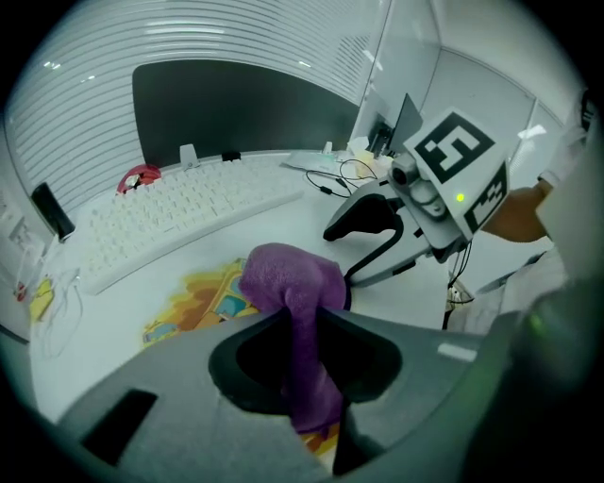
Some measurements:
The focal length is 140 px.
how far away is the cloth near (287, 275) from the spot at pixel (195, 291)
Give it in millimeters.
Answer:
Approx. 102mm
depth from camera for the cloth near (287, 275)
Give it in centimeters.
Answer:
Approx. 10.9cm
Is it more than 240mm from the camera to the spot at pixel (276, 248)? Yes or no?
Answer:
No
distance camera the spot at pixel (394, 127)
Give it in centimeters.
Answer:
Approx. 61.8cm
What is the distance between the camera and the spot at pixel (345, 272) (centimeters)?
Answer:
Approx. 17.4cm
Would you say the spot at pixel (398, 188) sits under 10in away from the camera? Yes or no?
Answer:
Yes
